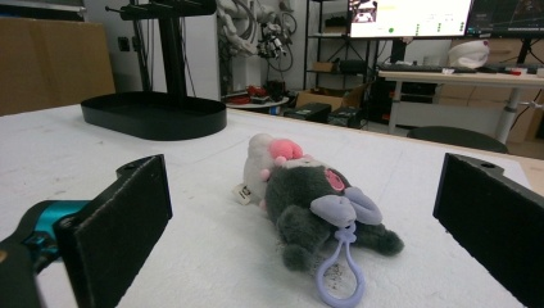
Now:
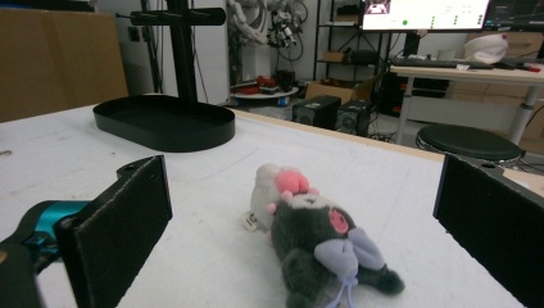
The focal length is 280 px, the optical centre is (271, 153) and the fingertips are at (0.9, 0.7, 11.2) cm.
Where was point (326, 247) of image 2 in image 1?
[323, 200]
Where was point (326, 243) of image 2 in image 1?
[322, 197]
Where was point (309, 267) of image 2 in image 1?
[306, 221]
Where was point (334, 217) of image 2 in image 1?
[329, 176]
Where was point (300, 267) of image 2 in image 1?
[296, 220]
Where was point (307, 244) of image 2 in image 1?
[303, 200]
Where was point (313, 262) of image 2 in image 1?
[310, 216]
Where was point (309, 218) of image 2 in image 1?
[305, 175]
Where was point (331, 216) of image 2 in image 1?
[327, 174]
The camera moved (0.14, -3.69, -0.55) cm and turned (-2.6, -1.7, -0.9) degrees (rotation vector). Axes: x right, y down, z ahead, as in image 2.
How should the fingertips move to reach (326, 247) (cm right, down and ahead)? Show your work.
Same point in image 1: (323, 200)
Lens distortion: small
Without the rotation = (323, 200) rotated by (2.6, 1.7, 0.9) degrees = (331, 188)
Shift in y = 188 - 247 = -59 px
Pixels from centre = 188 - 153 = 35 px
Depth = (focal length * move down - pixels from centre * move ahead) / shift = (280 * (-3.69) - 35 * (-0.55)) / (-59) = (-1033.2 - (-19.25)) / (-59) = -1013.95 / (-59) = 17.2 cm
Right of the camera = (x - centre x) * depth / focal length = (326 - 271) * 17.2 / 280 = 3.4 cm
Down from the camera = (y - centre y) * depth / focal length = (247 - 153) * 17.2 / 280 = 5.8 cm
Offset = (right, down, depth) - fingertips = (3.4, 5.8, 17.2) - (0.9, 0.7, 11.2) = (2.5, 5.1, 6.0) cm
Between the fingers? no
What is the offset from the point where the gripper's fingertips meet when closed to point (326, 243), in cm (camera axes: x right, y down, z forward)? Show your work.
Same point in image 1: (322, 197)
Lens distortion: small
Without the rotation = (322, 197) rotated by (2.6, 1.7, 0.9) degrees = (330, 185)
Shift in y = 185 - 243 = -58 px
Pixels from centre = 185 - 153 = 32 px
Depth = (focal length * move down - pixels from centre * move ahead) / shift = (280 * (-3.69) - 32 * (-0.55)) / (-58) = (-1033.2 - (-17.6)) / (-58) = -1015.6 / (-58) = 17.5 cm
Right of the camera = (x - centre x) * depth / focal length = (326 - 271) * 17.5 / 280 = 3.4 cm
Down from the camera = (y - centre y) * depth / focal length = (243 - 153) * 17.5 / 280 = 5.6 cm
Offset = (right, down, depth) - fingertips = (3.4, 5.6, 17.5) - (0.9, 0.7, 11.2) = (2.5, 4.9, 6.3) cm
Between the fingers? no
